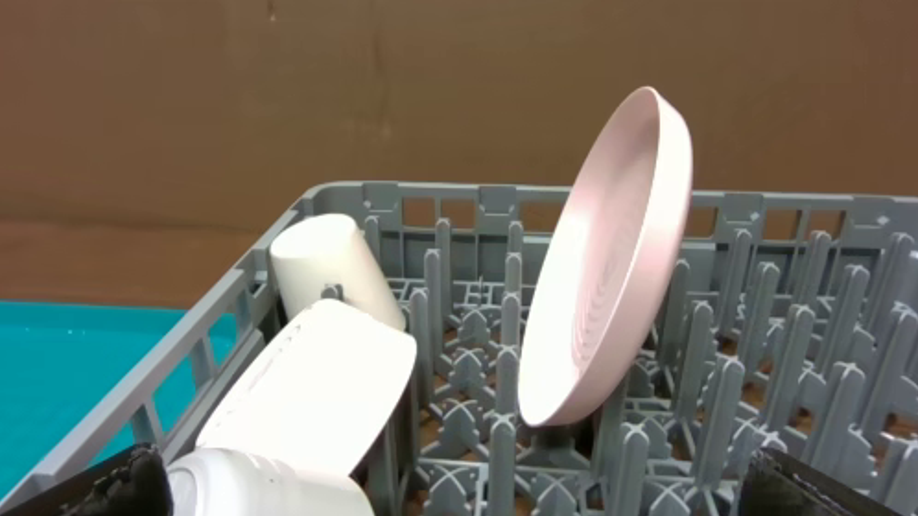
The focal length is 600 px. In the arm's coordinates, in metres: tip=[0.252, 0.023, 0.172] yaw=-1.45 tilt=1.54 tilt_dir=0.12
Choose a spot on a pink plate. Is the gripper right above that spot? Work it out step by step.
Pink plate: pixel (623, 218)
Spot straight below the gripper: below the picture
Error right in the picture ≈ 0.097 m
Error up in the picture ≈ 0.248 m
Picture right, in the arm's axes = (cos(yaw), sin(yaw)) = (cos(-1.45), sin(-1.45)) = (0.121, -0.993)
Picture up, in the arm's axes = (-sin(yaw), cos(yaw)) = (0.993, 0.121)
Move = error right · picture right + error up · picture up = 0.097 · (0.121, -0.993) + 0.248 · (0.993, 0.121) = (0.258, -0.066) m
Target = tip + move = (0.252, 0.023) + (0.258, -0.066) = (0.510, -0.043) m
Distance to move = √(0.258² + (-0.066)²) = 0.266 m
Lined up (within 0.02 m)? 0.266 ≥ 0.02, so no
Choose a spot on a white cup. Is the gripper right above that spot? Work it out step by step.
White cup: pixel (319, 251)
Spot straight below the gripper: below the picture
Error right in the picture ≈ -0.082 m
Error up in the picture ≈ 0.261 m
Picture right, in the arm's axes = (cos(yaw), sin(yaw)) = (cos(-1.45), sin(-1.45)) = (0.121, -0.993)
Picture up, in the arm's axes = (-sin(yaw), cos(yaw)) = (0.993, 0.121)
Move = error right · picture right + error up · picture up = -0.082 · (0.121, -0.993) + 0.261 · (0.993, 0.121) = (0.249, 0.113) m
Target = tip + move = (0.252, 0.023) + (0.249, 0.113) = (0.501, 0.136) m
Distance to move = √(0.249² + 0.113²) = 0.273 m
Lined up (within 0.02 m)? 0.273 ≥ 0.02, so no
